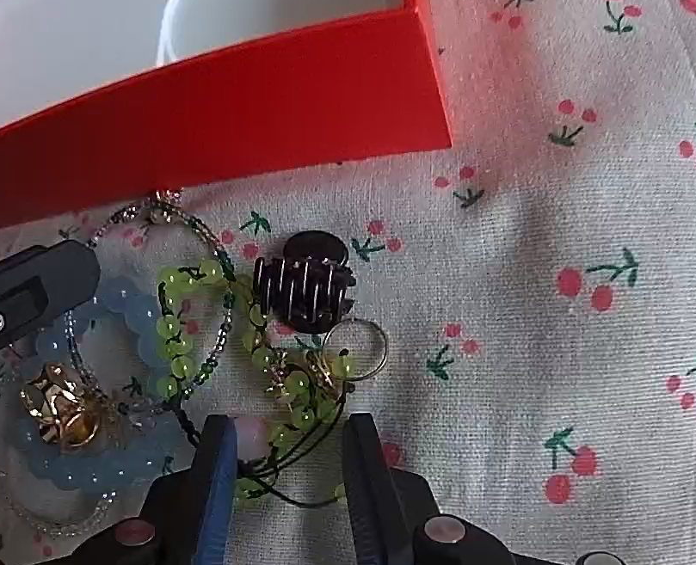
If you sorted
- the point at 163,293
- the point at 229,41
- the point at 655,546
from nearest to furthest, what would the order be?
the point at 655,546 < the point at 229,41 < the point at 163,293

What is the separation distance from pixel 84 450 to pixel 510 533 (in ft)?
0.408

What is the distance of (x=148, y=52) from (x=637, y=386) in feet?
0.469

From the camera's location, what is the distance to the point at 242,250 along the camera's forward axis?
13.9cm

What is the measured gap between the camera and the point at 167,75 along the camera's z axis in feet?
0.297

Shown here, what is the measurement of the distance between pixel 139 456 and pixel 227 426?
0.160ft

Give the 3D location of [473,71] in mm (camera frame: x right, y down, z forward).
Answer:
(34, -55, 128)

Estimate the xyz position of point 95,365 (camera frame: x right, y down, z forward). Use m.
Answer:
(-0.079, 0.026, 0.151)

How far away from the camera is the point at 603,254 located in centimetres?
10.9

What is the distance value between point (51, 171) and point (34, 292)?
0.034 m

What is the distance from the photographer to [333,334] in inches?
5.10

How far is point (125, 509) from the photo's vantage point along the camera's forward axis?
139 millimetres

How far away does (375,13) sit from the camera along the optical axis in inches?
3.11

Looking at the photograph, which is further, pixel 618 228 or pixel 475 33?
pixel 475 33

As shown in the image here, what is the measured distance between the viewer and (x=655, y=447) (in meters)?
0.100

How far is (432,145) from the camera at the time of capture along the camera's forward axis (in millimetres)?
126

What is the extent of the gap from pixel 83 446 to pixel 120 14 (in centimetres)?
13.1

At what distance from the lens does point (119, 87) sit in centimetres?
9.3

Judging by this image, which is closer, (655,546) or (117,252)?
(655,546)

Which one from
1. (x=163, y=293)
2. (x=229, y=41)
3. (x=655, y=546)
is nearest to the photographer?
(x=655, y=546)

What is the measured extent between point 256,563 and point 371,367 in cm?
6.1

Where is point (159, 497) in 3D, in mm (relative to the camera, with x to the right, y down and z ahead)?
(-34, 39, 86)

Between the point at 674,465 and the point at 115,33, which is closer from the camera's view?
the point at 674,465
